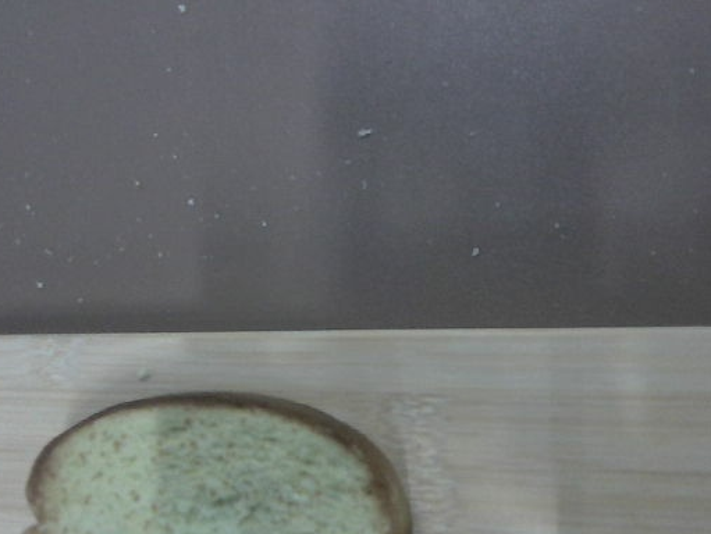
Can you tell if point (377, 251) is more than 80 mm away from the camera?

Yes.

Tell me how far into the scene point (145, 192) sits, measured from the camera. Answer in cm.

21.9 cm.

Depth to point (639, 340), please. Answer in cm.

16.4 cm.

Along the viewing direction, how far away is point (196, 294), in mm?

210 mm.

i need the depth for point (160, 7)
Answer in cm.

22.7 cm.

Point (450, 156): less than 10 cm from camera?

No.

